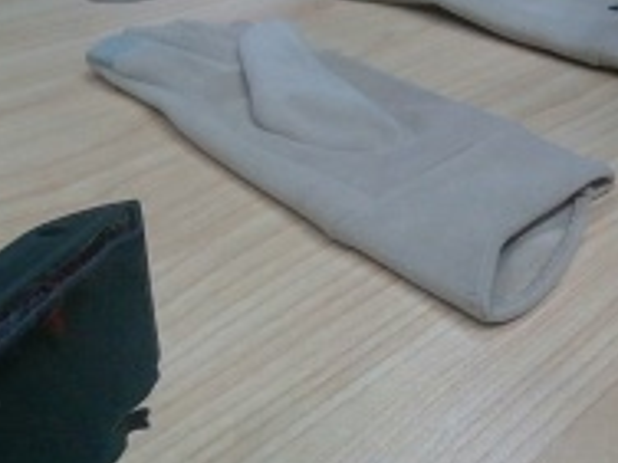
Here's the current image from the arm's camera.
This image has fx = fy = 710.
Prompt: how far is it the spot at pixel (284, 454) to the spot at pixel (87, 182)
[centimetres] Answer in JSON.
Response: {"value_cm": 14.2}

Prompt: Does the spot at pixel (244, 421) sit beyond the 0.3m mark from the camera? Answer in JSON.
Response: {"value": false}

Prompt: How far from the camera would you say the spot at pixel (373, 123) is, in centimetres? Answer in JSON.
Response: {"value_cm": 27.7}

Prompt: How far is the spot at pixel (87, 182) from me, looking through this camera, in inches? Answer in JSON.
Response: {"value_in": 10.3}

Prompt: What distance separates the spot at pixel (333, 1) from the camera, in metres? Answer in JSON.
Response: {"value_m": 0.406}

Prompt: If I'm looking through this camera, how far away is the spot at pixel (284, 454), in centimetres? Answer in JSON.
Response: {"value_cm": 15.8}

